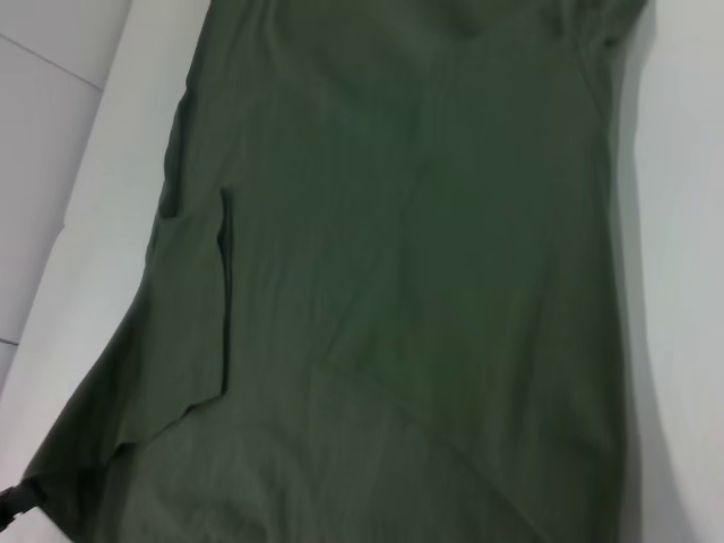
(1) How far back from the lens is the shirt located at <430, 227>?
Solution: 35.2 centimeters
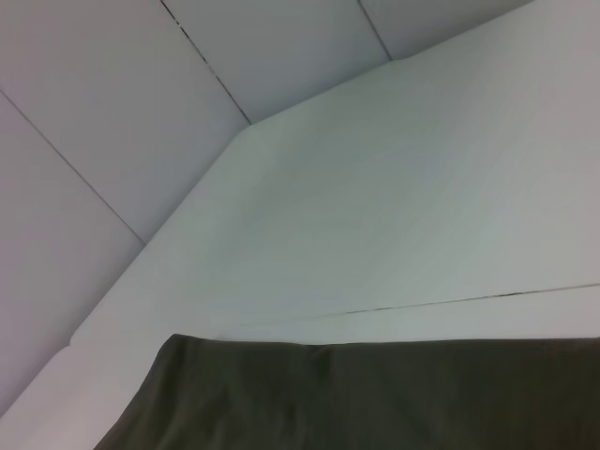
(2) How far back from the lens is the spot at pixel <159, 335>?
Solution: 71.0 centimeters
